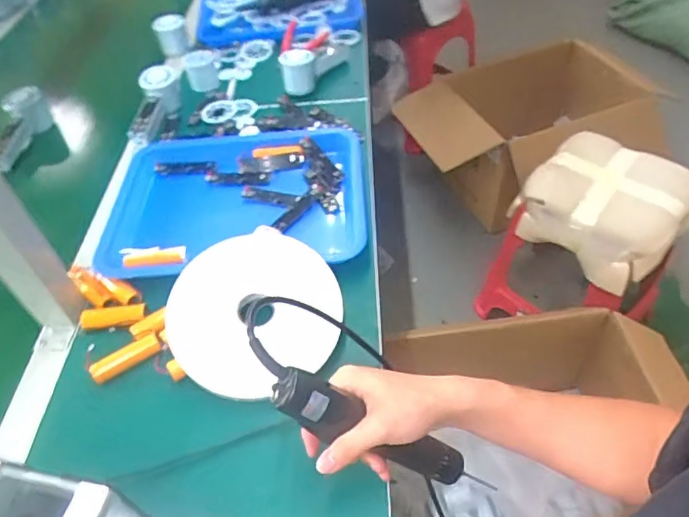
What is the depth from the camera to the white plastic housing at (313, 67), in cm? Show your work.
Edges: (278, 58), (348, 58)
Actual span parallel to the image plane ~ 12.1 cm
Span in pixels = 348 - 278 = 70 px
Focal length ~ 530 px
Depth = focal length * actual span / span in pixels = 530 * 12.1 / 70 = 91.6 cm
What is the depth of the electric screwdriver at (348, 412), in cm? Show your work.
Edges: (279, 379), (492, 489)
Actual span parallel to the image plane ~ 20.9 cm
Span in pixels = sqrt((492 - 279)**2 + (489 - 379)**2) = 240 px
Depth = focal length * actual span / span in pixels = 530 * 20.9 / 240 = 46.2 cm
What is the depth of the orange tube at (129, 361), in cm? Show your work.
Edges: (91, 377), (159, 339)
Actual span parallel to the image plane ~ 8.3 cm
Span in pixels = sqrt((159 - 91)**2 + (377 - 339)**2) = 78 px
Depth = focal length * actual span / span in pixels = 530 * 8.3 / 78 = 56.4 cm
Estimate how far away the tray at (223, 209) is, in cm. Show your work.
Edges: (105, 226), (366, 207)
Actual span parallel to the image plane ~ 35.5 cm
Span in pixels = sqrt((366 - 105)**2 + (226 - 207)**2) = 262 px
Depth = focal length * actual span / span in pixels = 530 * 35.5 / 262 = 71.8 cm
